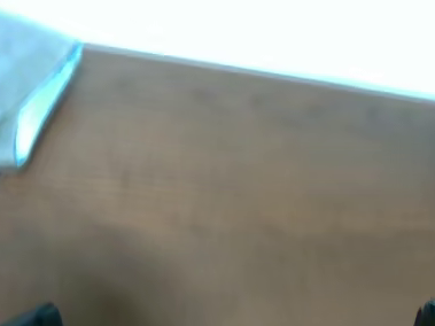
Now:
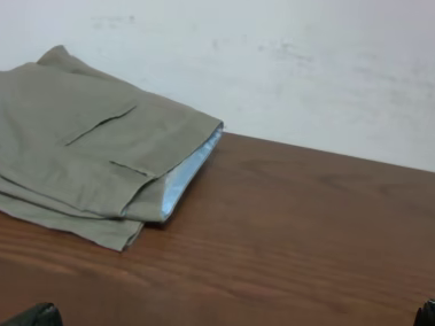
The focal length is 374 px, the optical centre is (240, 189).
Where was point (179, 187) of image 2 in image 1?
[35, 123]
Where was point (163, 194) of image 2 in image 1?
[15, 135]
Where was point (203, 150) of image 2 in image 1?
[61, 76]
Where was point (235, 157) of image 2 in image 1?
[102, 76]
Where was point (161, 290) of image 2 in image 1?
[25, 236]
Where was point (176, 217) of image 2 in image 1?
[37, 157]
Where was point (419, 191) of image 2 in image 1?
[287, 101]
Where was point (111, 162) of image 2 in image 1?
out of view
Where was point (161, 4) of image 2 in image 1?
out of view
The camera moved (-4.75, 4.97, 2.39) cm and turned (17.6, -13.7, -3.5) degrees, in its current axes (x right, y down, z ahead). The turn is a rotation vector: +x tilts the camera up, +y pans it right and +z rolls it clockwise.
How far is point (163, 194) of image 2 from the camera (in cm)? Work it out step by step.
Match in image 1: (15, 135)
Lens distortion: small
Without the rotation = (15, 135) rotated by (-17.6, 13.7, 3.5) degrees = (124, 241)
Shift in y = 241 − 194 = 47 px
Pixels from centre = 241 − 189 = 52 px
Depth = (focal length × move down − pixels from centre × move ahead) ÷ shift = (374 × 4.97 − 52 × 2.39) ÷ 47 = (1858.78 − 124.28) ÷ 47 = 1734.5 ÷ 47 = 36.9 cm
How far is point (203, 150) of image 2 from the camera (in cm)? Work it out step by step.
Match in image 1: (61, 76)
Lens distortion: small
Without the rotation = (61, 76) rotated by (-17.6, 13.7, 3.5) degrees = (170, 192)
Shift in y = 192 − 150 = 42 px
Pixels from centre = 192 − 189 = 3 px
Depth = (focal length × move down − pixels from centre × move ahead) ÷ shift = (374 × 4.97 − 3 × 2.39) ÷ 42 = (1858.78 − 7.17) ÷ 42 = 1851.61 ÷ 42 = 44.1 cm
